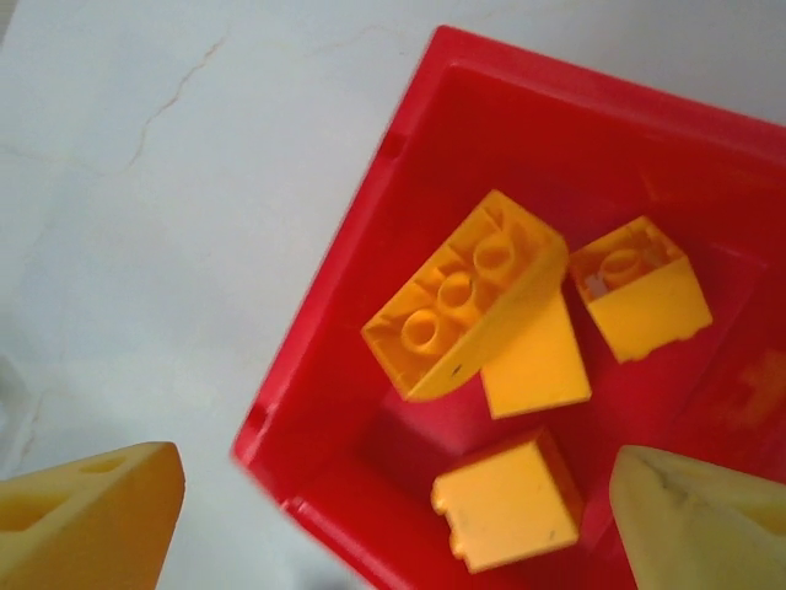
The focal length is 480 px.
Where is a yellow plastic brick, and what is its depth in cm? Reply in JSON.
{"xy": [636, 283], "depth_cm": 14.7}
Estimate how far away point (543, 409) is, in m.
0.184
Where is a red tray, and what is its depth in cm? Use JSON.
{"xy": [593, 150], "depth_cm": 13.2}
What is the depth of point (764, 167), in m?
0.101
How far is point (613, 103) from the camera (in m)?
0.111
